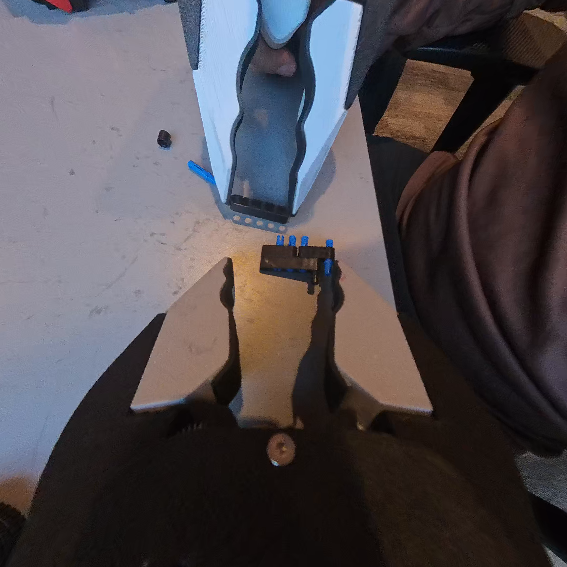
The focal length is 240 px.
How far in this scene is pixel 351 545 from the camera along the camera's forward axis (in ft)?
0.126

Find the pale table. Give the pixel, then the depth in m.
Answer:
(92,245), 0.142 m

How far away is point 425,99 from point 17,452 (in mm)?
1822

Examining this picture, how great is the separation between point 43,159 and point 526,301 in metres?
0.357

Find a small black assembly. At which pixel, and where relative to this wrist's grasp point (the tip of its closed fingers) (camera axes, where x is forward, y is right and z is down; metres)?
(294, 260), offset (0.000, 0.008, 0.000)

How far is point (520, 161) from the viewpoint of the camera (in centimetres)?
19.9

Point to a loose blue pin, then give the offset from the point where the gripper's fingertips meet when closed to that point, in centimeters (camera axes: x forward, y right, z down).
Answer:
(201, 171), offset (1.0, -5.6, -6.1)

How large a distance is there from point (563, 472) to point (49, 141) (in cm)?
157.8

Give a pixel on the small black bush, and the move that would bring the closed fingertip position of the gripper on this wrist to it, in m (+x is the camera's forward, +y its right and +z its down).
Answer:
(164,138), offset (0.010, -0.081, -0.084)

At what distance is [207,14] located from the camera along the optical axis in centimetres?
10.7

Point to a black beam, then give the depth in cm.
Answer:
[258,212], 15.4 cm

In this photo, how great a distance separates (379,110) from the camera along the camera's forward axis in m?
0.829

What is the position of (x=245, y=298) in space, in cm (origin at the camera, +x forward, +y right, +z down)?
(15.0, -2.4, 0.9)

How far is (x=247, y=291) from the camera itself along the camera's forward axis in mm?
152

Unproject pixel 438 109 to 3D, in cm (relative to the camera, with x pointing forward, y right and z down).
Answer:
(128.5, 83.8, -93.9)

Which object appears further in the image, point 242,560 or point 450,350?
point 450,350

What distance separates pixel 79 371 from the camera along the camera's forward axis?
125 mm

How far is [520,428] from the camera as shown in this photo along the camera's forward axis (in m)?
0.245

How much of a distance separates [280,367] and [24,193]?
7.34 inches

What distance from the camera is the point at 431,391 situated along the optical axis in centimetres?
6.5

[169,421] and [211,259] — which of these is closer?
[169,421]
